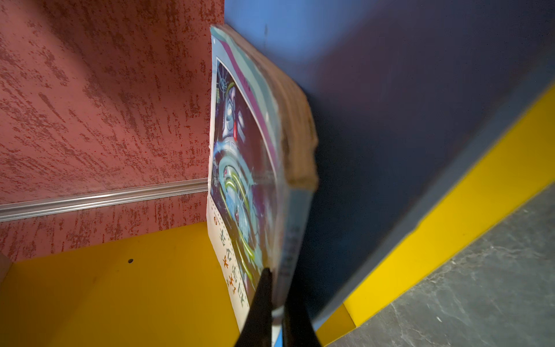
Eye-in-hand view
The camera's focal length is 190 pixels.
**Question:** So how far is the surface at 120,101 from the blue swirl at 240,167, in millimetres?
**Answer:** Approximately 330 millimeters

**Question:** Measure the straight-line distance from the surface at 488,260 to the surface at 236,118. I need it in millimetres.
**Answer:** Approximately 200 millimeters

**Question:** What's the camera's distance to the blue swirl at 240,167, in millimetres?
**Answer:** Approximately 143 millimeters

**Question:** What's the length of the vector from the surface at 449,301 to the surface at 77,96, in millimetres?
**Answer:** Approximately 522 millimeters

